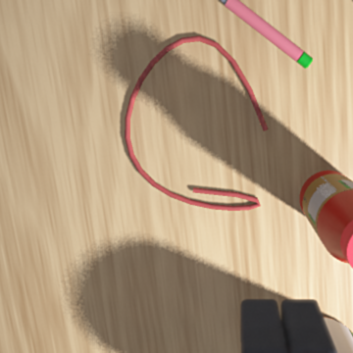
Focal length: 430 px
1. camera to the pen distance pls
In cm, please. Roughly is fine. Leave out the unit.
29
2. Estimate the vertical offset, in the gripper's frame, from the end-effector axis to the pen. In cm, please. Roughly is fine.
11 up
